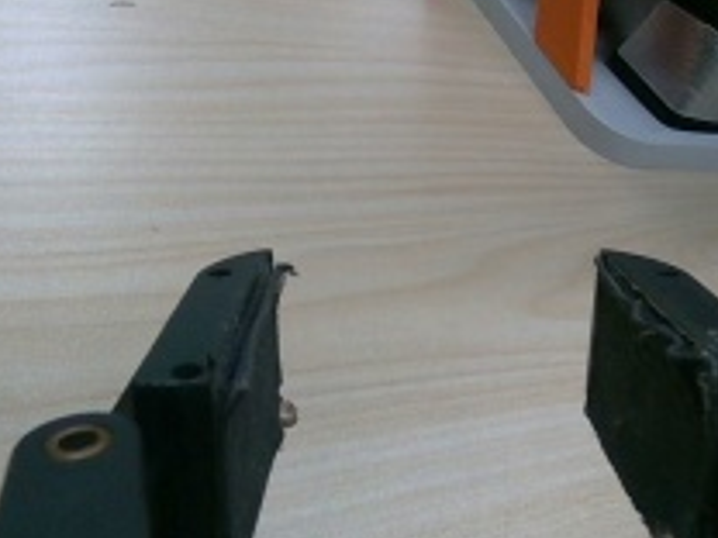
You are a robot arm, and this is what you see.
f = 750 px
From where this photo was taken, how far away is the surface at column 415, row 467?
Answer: 6.7 in.
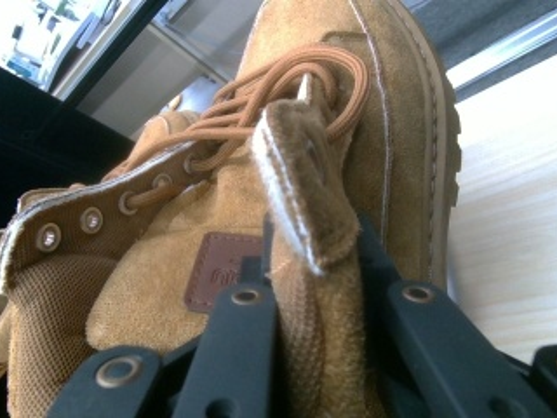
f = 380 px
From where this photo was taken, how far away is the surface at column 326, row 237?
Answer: 2.9 in.
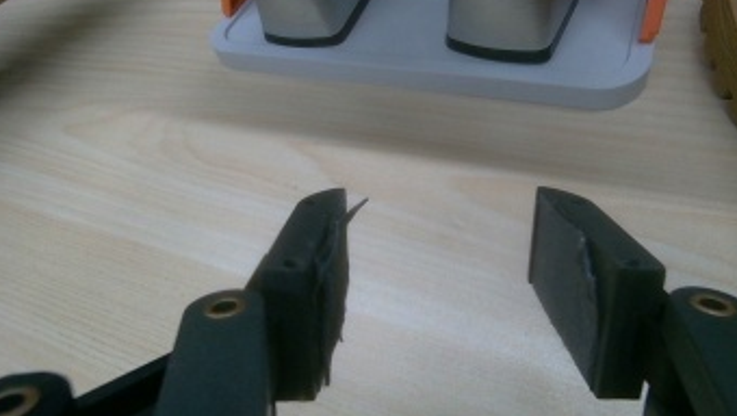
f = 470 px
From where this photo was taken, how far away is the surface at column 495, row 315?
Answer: 6.2 in.
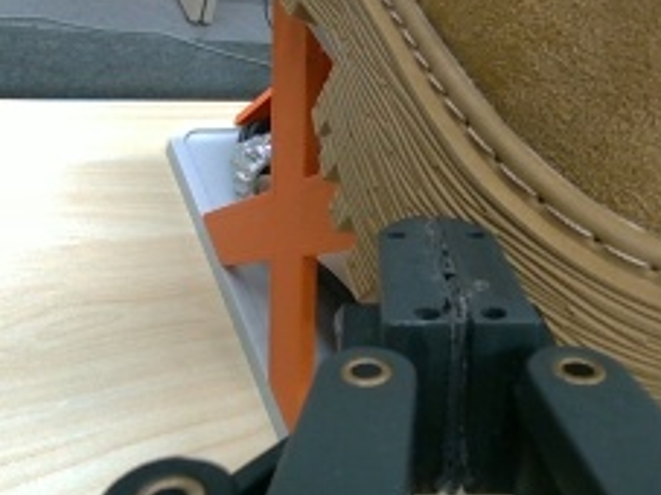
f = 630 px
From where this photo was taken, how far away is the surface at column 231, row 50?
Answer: 66.1 in.
